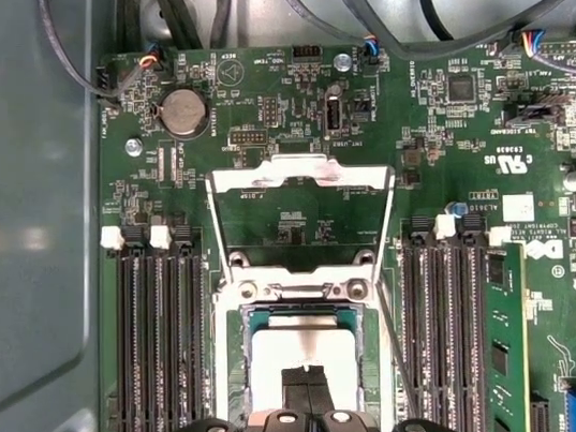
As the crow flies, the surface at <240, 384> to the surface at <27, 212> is 109mm.
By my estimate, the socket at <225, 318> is 185mm from the camera.
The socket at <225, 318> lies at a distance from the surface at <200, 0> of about 155mm.
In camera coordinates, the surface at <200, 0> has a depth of 210mm.
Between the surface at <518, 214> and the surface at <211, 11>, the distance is 173mm.
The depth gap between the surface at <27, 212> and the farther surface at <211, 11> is 66mm.
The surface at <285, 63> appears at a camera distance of 190mm.
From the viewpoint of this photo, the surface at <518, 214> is 185mm away.
